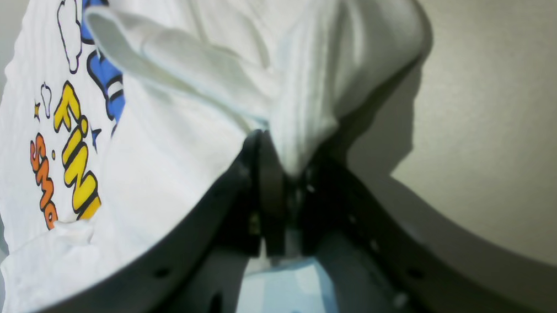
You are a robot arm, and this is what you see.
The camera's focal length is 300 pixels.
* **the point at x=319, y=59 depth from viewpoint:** 92 millimetres.
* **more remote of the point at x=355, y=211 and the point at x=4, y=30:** The point at x=4, y=30.
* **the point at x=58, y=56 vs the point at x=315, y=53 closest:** The point at x=315, y=53.
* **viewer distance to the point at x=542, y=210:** 75 millimetres.
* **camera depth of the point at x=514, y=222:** 79 millimetres.
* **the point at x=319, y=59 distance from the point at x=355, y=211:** 47 millimetres.
